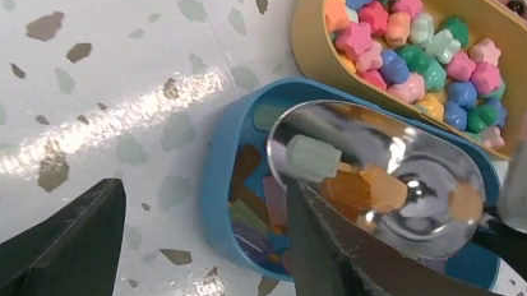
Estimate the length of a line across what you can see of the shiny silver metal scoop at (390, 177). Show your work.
Physical size ≈ 11.7 cm
Opposite edges: (281, 116), (476, 226)
Size in pixels = √((476 - 281)² + (226 - 116)²) = 224 px
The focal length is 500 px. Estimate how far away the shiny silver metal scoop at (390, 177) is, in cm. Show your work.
Depth = focal length × physical size / size in pixels = 500 × 11.7 / 224 = 26.1 cm
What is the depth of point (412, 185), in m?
0.261
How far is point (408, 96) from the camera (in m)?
0.318
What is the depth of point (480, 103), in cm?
36.3
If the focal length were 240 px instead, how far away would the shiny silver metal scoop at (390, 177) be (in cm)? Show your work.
Depth = focal length × physical size / size in pixels = 240 × 11.7 / 224 = 12.5 cm
